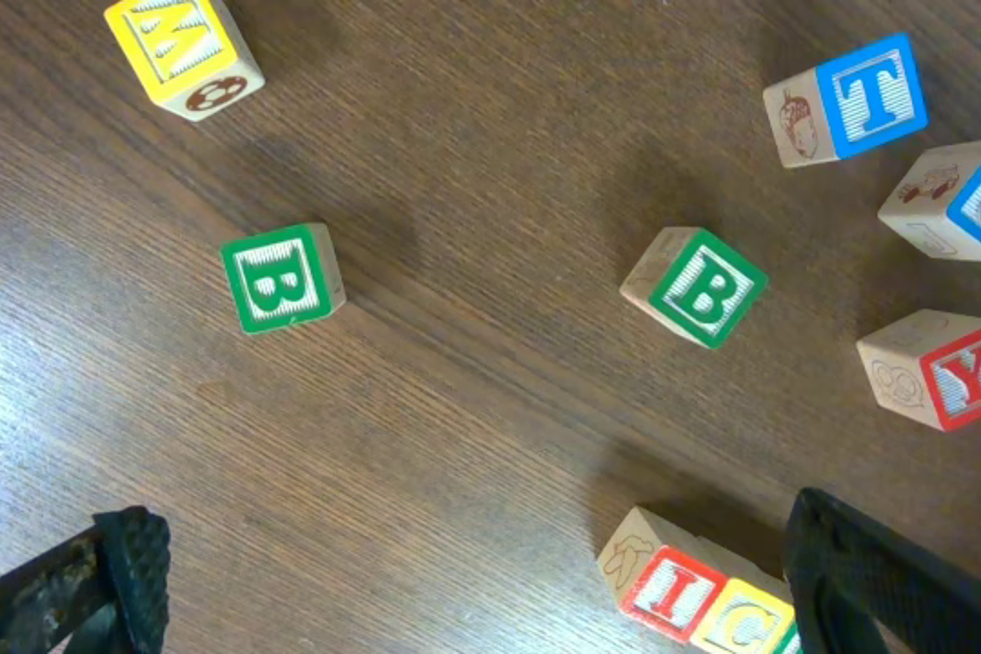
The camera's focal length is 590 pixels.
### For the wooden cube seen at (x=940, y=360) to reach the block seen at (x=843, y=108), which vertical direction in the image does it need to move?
up

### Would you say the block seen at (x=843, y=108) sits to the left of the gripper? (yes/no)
no

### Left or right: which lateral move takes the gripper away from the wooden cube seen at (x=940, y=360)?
left

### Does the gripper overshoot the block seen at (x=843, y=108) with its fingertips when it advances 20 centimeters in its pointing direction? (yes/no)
yes

